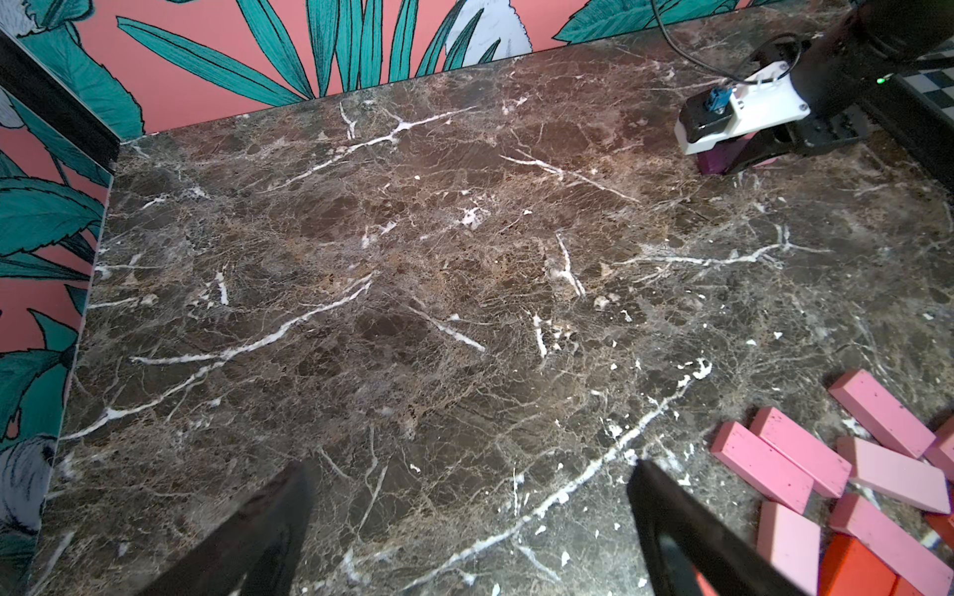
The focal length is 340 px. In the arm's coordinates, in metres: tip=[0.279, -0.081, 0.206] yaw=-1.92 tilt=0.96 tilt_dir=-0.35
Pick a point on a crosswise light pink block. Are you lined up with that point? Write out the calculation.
Crosswise light pink block: pixel (790, 535)
Spot straight below the gripper: (469, 480)
Offset right in the image ≈ 0.226 m
Offset up in the image ≈ -0.034 m
Image right, in the arm's axes = (cos(yaw), sin(yaw)) = (cos(-1.92), sin(-1.92)) = (-0.342, -0.940)
Image up, in the arm's axes = (-sin(yaw), cos(yaw)) = (0.940, -0.342)
Move = offset right × image right + offset up × image up = 0.226 × (-0.342, -0.940) + (-0.034) × (0.940, -0.342) = (-0.109, -0.201) m
Target = tip + move = (0.279, -0.081) + (-0.109, -0.201) = (0.170, -0.282) m
Distance to move = √((-0.109)² + (-0.201)²) = 0.229 m
Lined up (within 0.02 m)? 0.229 ≥ 0.02, so no
